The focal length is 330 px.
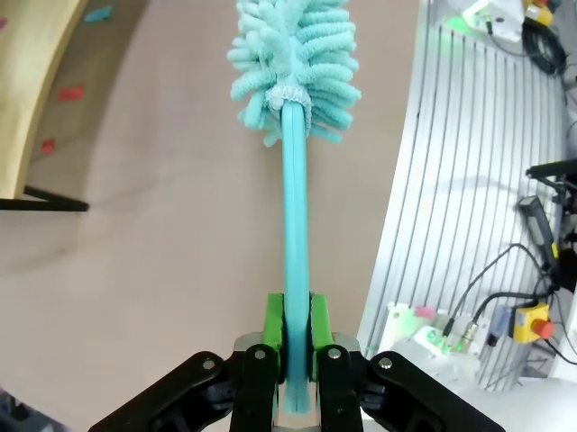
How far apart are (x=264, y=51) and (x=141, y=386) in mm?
460

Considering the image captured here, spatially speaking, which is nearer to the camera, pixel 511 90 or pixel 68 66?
pixel 68 66

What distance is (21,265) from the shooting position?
379mm

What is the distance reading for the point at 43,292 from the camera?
0.38 m

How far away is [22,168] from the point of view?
234mm

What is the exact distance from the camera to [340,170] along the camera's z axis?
0.41m

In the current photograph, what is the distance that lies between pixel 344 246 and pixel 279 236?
85 mm

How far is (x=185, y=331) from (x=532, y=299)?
0.70 m

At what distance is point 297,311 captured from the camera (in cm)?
12.6

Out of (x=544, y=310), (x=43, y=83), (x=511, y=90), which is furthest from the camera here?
(x=511, y=90)

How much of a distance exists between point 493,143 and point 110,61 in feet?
2.34

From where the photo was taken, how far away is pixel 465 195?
1.890 ft

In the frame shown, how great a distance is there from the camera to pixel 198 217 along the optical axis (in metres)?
0.40

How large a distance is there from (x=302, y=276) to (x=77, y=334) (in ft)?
1.44

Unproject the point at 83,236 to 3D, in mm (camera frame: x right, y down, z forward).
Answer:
(-289, 20, 387)

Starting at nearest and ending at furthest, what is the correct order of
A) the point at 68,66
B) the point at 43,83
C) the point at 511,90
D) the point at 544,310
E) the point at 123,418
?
the point at 123,418, the point at 43,83, the point at 68,66, the point at 544,310, the point at 511,90

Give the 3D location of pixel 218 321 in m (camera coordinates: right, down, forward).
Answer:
(-0.096, 0.130, 0.404)

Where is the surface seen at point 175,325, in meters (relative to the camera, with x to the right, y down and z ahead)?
(-0.155, 0.137, 0.400)

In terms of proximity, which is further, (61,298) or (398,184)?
(398,184)

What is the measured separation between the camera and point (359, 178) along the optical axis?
414 millimetres

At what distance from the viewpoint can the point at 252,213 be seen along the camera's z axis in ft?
1.33

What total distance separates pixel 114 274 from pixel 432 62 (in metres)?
0.68
